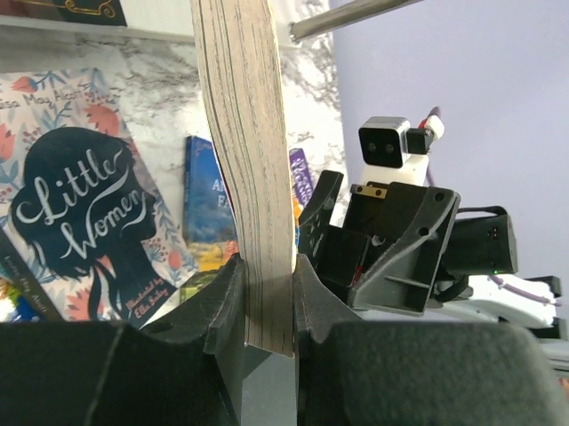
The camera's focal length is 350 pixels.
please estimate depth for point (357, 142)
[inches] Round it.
Point (357, 142) sits about 33 in away.
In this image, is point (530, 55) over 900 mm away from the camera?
No
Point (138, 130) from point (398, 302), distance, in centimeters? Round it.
It comes to 29 cm.
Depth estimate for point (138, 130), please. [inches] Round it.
Somewhere near 14 in.
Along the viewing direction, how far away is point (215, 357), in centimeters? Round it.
Approximately 8 cm.
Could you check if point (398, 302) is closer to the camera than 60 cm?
Yes
